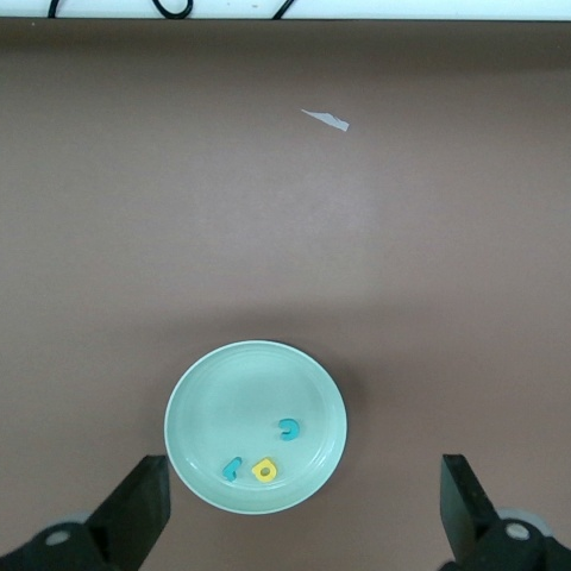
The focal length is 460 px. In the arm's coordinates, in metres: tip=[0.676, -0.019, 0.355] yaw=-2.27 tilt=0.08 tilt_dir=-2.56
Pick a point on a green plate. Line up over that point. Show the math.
Green plate: pixel (227, 405)
Where the gripper would land: (301, 310)
Error right in the picture ≈ -0.086 m
Error up in the picture ≈ -0.105 m
Picture right, in the arm's axes = (cos(yaw), sin(yaw)) = (cos(-2.27), sin(-2.27)) = (-0.644, -0.765)
Picture up, in the arm's axes = (-sin(yaw), cos(yaw)) = (0.765, -0.644)
Move = error right × picture right + error up × picture up = -0.086 × (-0.644, -0.765) + (-0.105) × (0.765, -0.644) = (-0.025, 0.133) m
New position = tip + move = (0.676, -0.019) + (-0.025, 0.133) = (0.651, 0.114) m
Distance to move = √((-0.025)² + 0.133²) = 0.135 m
Lined up before the move (within 0.02 m)? 0.135 ≥ 0.02, so no
